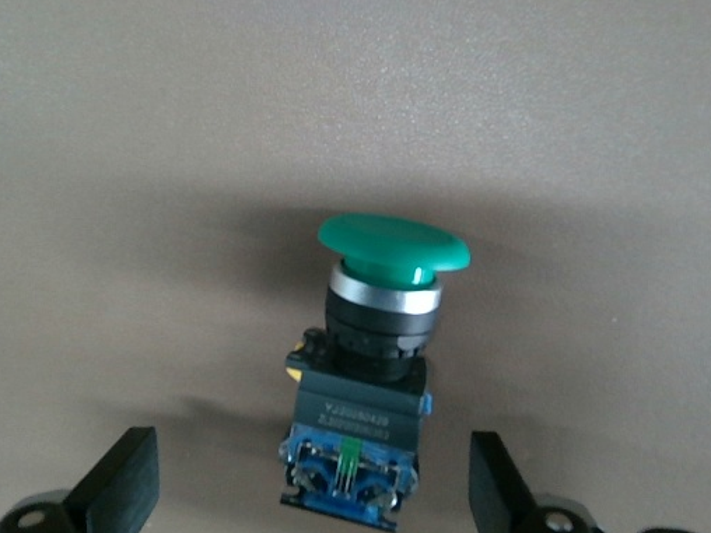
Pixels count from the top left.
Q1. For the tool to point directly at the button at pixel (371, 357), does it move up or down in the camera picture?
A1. Move up in the image.

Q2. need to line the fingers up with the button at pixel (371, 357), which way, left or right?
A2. right

